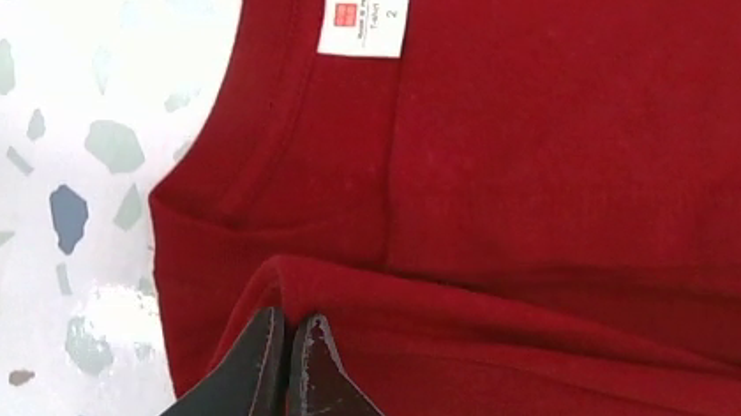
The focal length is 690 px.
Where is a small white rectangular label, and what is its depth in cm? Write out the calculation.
Pixel: (366, 4)
Edge pixels: (325, 11), (406, 16)
Size in the image = sqrt((406 - 325)^2 + (16 - 11)^2) = 81 px
Real size ≈ 2.4 cm
Depth = focal length * real size / size in the image = 690 * 2.4 / 81 = 20.4 cm
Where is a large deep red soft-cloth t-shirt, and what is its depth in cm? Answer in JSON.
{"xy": [577, 226], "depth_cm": 20.5}
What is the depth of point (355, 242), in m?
0.212
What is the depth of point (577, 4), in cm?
20.2
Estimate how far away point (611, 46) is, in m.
0.203
